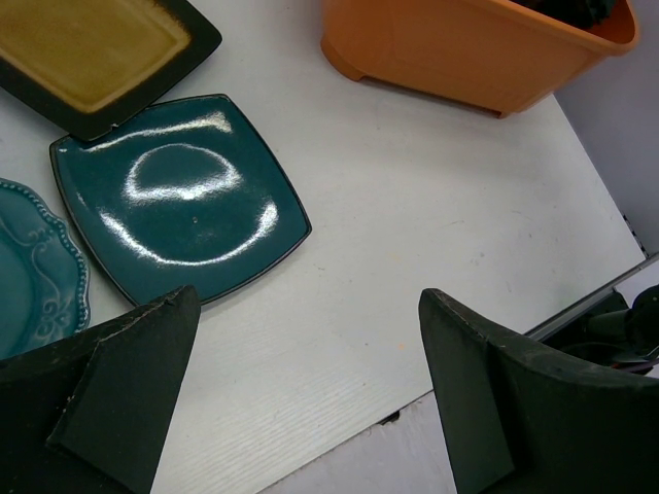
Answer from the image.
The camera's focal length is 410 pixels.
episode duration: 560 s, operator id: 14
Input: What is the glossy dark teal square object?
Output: a plate
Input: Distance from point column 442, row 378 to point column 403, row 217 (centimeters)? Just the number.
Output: 36
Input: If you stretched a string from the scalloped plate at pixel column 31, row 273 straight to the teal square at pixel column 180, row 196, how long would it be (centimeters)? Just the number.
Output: 13
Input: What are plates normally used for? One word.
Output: eating
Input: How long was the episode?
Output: 560 s
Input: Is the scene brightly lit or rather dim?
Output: rather dim
